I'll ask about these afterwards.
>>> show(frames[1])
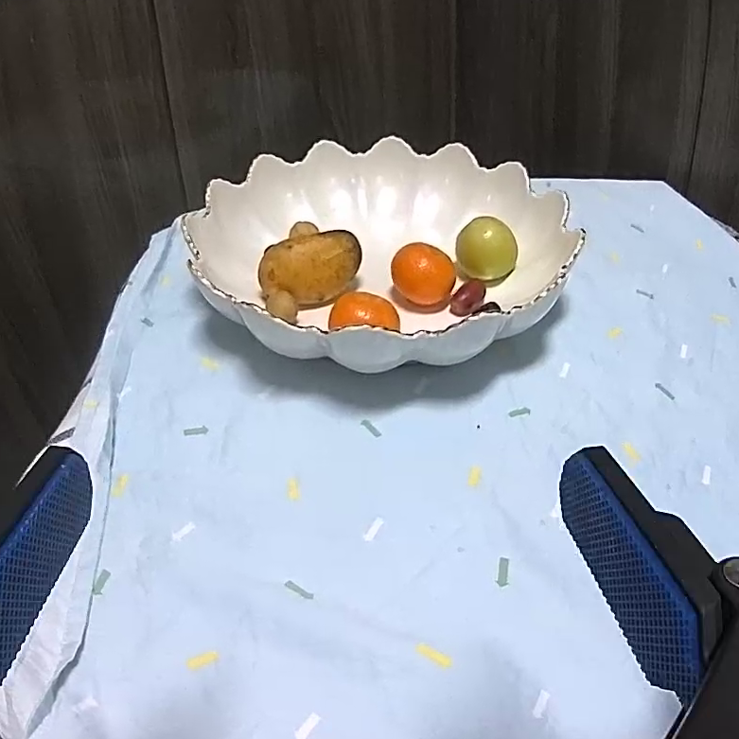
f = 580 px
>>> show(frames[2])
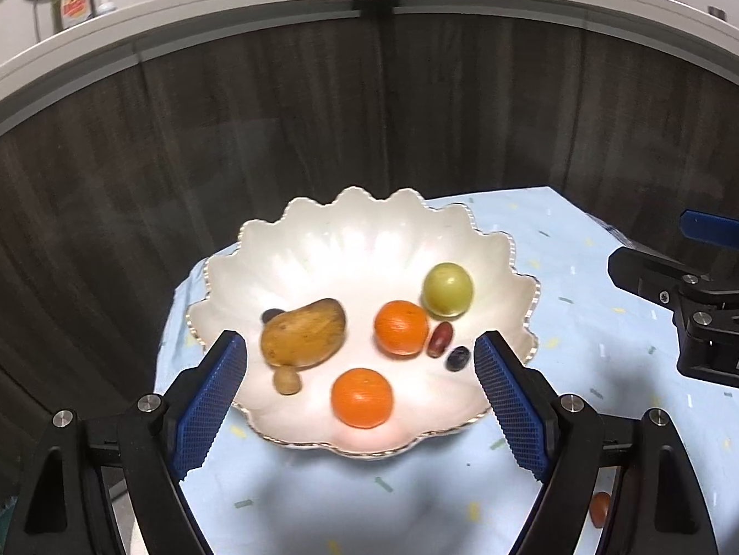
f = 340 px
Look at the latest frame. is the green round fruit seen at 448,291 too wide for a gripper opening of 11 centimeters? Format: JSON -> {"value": false}
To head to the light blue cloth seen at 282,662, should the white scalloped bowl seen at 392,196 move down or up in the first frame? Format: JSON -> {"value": "down"}
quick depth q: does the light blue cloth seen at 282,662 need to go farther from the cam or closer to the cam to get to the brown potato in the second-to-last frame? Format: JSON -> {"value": "farther"}
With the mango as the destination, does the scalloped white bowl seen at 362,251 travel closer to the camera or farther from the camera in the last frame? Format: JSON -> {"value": "closer"}
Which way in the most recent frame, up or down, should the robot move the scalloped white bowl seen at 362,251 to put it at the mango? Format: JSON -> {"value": "down"}
